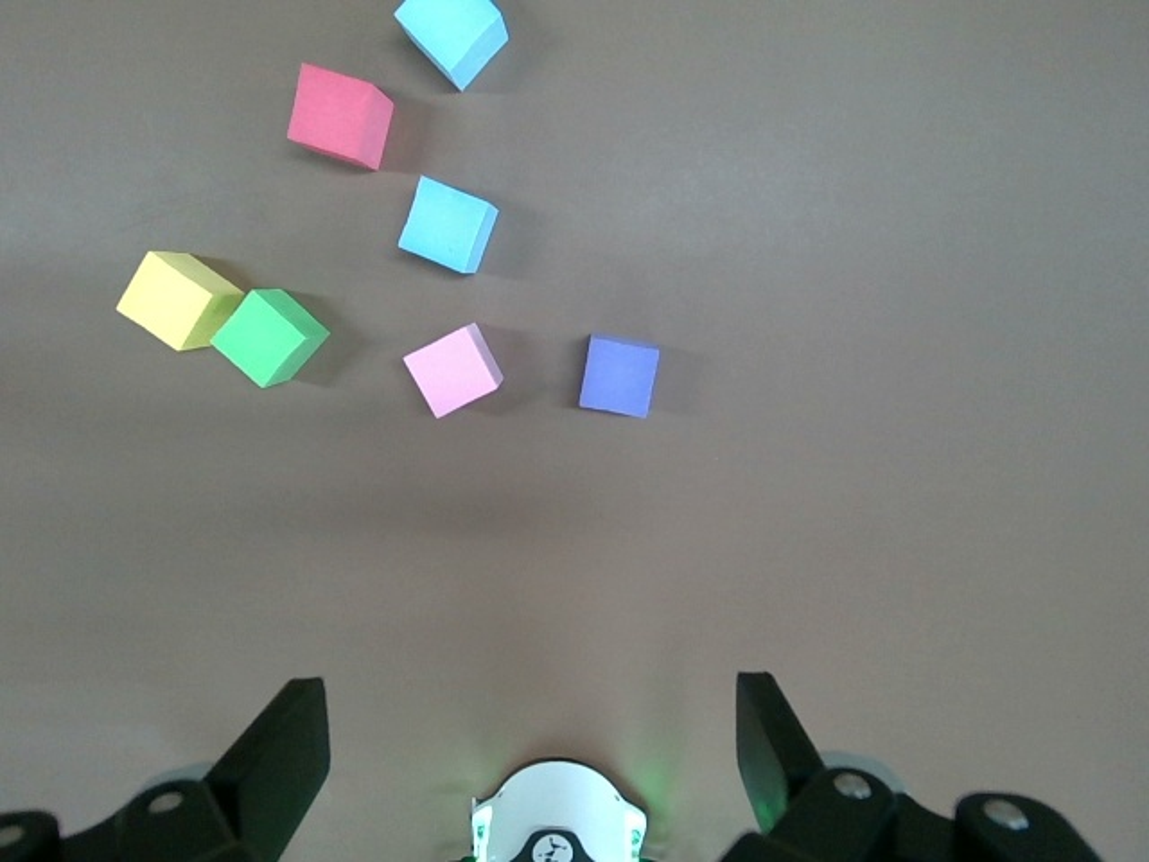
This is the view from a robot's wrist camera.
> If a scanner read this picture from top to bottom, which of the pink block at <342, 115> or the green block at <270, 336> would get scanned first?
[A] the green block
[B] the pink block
B
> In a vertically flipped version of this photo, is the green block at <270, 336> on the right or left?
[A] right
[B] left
B
